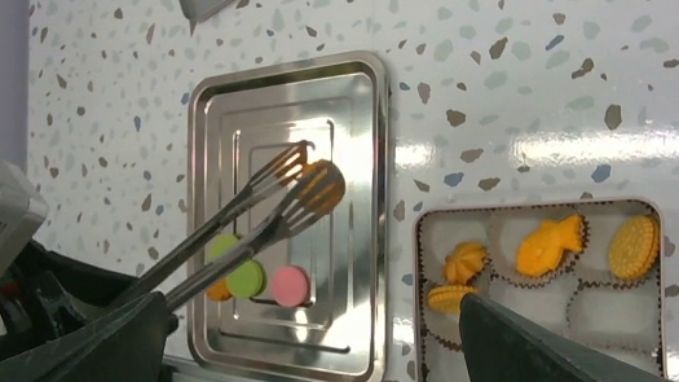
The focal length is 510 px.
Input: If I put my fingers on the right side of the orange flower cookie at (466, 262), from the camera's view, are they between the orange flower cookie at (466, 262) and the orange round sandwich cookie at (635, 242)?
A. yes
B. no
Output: A.
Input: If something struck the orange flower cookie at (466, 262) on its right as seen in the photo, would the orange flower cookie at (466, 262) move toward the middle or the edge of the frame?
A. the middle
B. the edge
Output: A.
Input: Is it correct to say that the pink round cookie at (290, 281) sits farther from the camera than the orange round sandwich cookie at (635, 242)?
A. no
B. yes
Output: B.
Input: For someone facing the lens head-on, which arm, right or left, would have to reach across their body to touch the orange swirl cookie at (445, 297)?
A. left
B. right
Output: B.
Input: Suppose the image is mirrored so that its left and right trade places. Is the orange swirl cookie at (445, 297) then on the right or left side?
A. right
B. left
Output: B.
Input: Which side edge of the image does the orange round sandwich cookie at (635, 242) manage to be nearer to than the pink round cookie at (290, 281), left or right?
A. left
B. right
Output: B.
